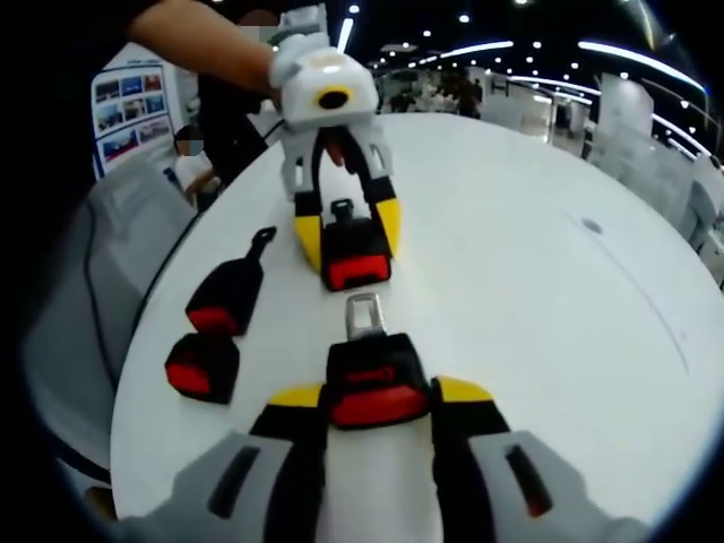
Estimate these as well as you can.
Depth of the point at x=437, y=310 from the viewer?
~16.4 cm

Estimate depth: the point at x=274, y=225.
~27.9 cm

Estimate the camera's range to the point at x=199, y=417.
~11.0 cm

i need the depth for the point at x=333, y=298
~18.2 cm

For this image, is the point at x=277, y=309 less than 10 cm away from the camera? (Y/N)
N

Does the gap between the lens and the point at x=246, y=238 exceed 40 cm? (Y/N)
N

